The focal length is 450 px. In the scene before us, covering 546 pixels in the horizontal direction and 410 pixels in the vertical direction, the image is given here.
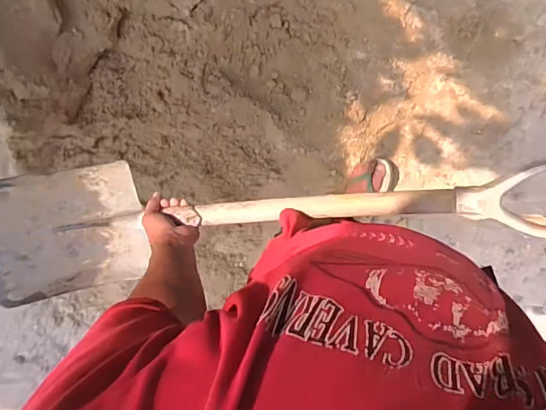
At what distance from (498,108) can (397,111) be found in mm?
302

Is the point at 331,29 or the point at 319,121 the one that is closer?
the point at 331,29

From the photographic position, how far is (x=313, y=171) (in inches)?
55.80

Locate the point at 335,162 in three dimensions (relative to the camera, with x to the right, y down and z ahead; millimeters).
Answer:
(199, -136, 1405)

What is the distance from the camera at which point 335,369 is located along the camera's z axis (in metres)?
0.276

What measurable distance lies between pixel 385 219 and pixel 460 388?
3.854 feet

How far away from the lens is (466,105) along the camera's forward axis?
4.340ft

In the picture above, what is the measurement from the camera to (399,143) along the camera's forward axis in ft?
4.544

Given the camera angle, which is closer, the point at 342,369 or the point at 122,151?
the point at 342,369

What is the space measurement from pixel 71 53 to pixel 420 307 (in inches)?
44.37

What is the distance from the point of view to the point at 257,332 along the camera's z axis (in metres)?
0.295

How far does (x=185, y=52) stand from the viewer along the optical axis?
47.92 inches

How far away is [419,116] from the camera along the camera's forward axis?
1348 mm

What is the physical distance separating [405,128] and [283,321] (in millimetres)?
1170

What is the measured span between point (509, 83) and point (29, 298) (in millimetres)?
1350

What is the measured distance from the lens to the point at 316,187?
56.31 inches

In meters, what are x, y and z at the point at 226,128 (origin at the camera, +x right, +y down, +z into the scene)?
(-0.136, -0.228, 1.322)

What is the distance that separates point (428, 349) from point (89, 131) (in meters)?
1.205

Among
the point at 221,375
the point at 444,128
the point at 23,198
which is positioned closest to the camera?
the point at 221,375

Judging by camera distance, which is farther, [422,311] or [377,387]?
[422,311]

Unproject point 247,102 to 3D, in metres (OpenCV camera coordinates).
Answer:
(-0.072, -0.296, 1.285)

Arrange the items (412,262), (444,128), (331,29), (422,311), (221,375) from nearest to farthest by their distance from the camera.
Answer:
(221,375)
(422,311)
(412,262)
(331,29)
(444,128)

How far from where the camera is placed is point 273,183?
142.8 centimetres
